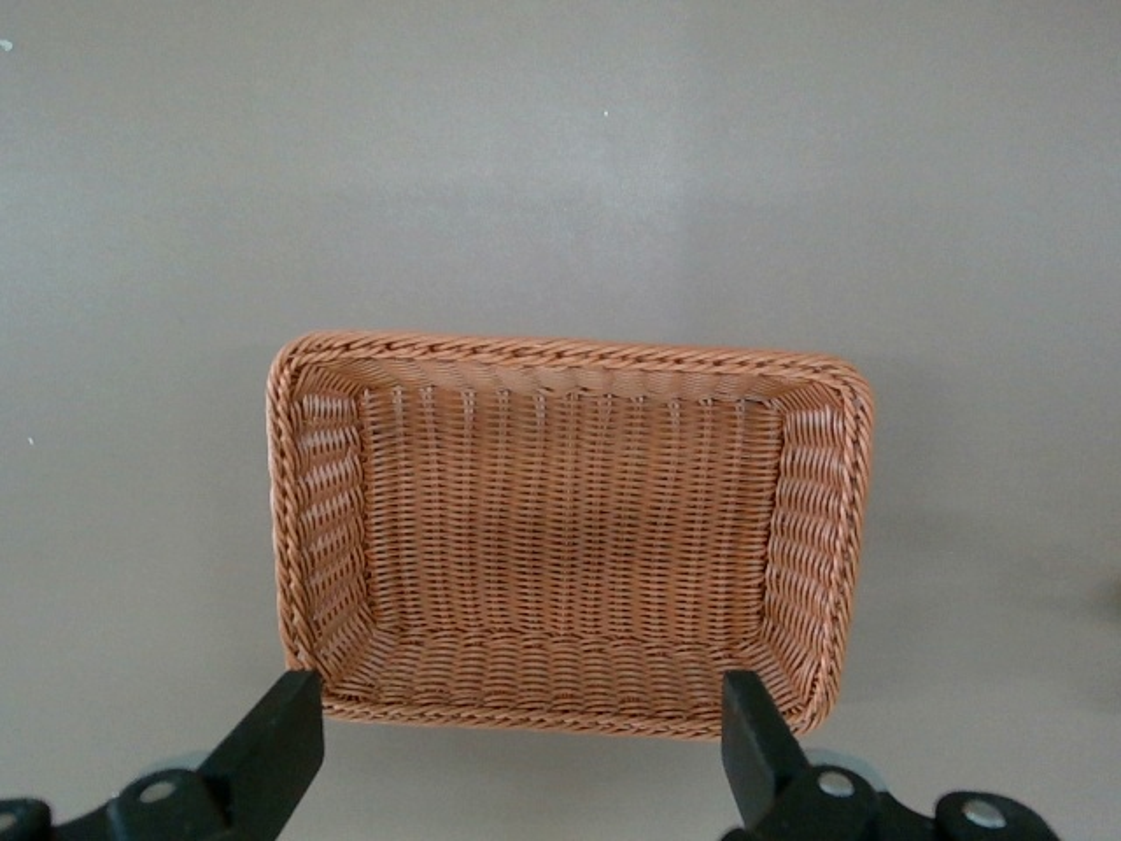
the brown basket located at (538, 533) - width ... 9.5 inches
